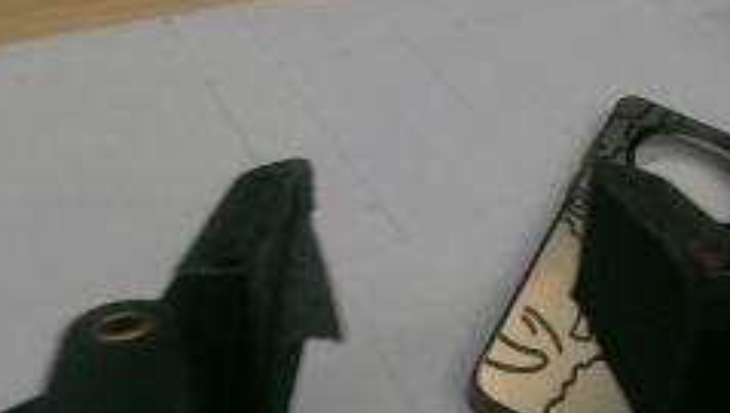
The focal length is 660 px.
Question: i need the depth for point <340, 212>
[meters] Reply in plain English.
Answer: Looking through the camera, point <340, 212> is about 0.228 m away.

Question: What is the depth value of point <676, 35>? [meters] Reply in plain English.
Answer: From the look of it, point <676, 35> is 0.329 m from the camera.

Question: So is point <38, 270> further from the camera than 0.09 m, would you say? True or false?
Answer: true

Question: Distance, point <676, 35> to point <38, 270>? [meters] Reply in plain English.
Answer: Taking depth into account, point <676, 35> and point <38, 270> are 0.303 m apart.

